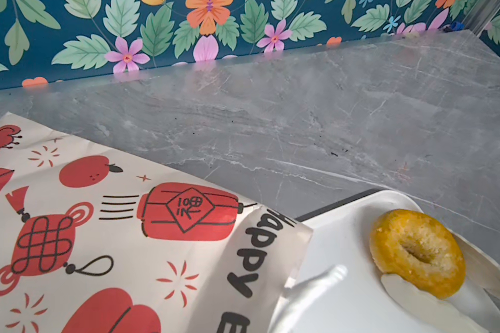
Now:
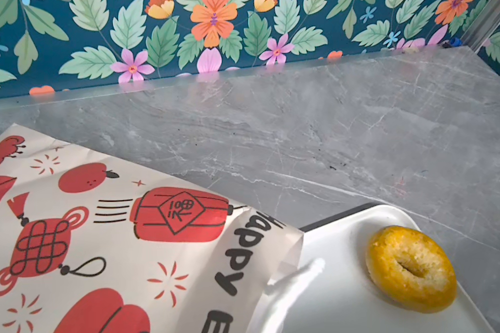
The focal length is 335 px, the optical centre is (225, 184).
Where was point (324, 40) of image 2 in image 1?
[322, 25]
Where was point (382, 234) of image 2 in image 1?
[386, 219]
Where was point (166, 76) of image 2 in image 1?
[162, 65]
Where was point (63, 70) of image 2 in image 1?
[56, 60]
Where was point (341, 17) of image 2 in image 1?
[340, 2]
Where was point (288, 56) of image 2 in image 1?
[286, 43]
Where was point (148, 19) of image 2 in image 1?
[142, 5]
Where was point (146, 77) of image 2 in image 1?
[141, 66]
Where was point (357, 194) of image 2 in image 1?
[359, 180]
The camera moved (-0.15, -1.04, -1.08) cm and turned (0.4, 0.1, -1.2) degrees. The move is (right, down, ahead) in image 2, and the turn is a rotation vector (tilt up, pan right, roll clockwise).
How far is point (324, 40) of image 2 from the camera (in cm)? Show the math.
In image 1: (322, 25)
Lens distortion: small, but non-square pixels can throw off triangulation
Depth by eye ≈ 59.6 cm
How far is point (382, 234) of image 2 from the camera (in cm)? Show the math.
In image 1: (386, 219)
Lens distortion: small
Without the rotation = (386, 219) rotated by (-0.4, -0.1, 1.2) degrees = (385, 225)
Parallax in y = 225 - 234 = -9 px, too small to triangulate
Depth by eye ≈ 36.9 cm
